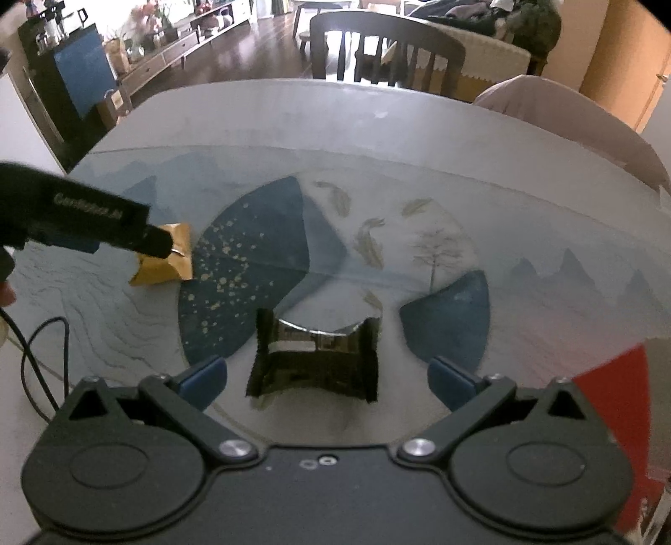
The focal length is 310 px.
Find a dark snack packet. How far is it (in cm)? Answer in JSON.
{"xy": [315, 361], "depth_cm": 17.0}
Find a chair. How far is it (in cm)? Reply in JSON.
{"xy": [384, 26], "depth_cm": 60.8}
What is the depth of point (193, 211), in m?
0.269
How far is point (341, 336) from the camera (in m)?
0.185
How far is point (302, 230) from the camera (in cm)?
25.4
